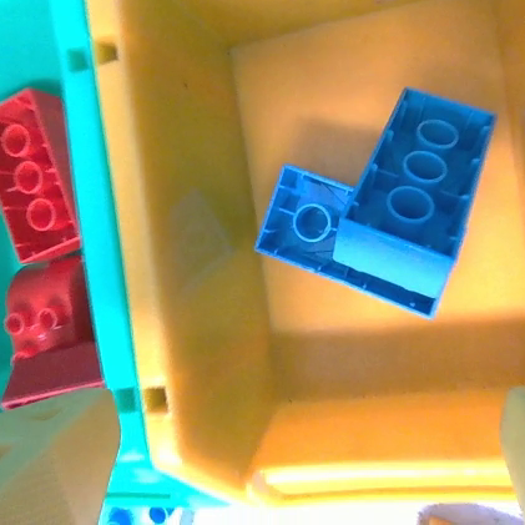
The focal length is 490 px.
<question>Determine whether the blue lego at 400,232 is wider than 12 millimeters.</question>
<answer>Yes</answer>
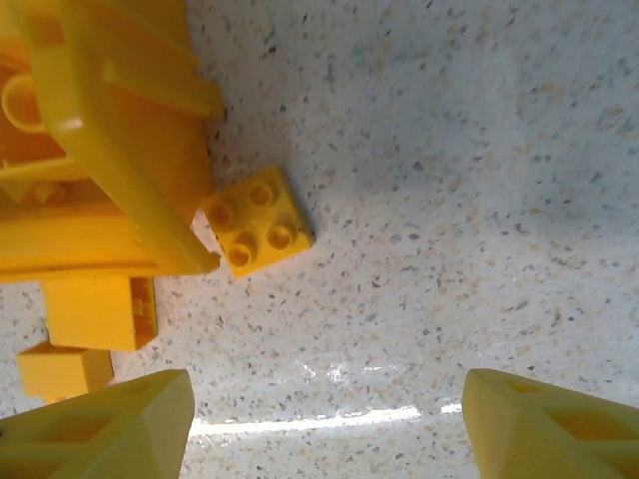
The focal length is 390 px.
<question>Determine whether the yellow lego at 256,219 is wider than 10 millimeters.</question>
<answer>Yes</answer>
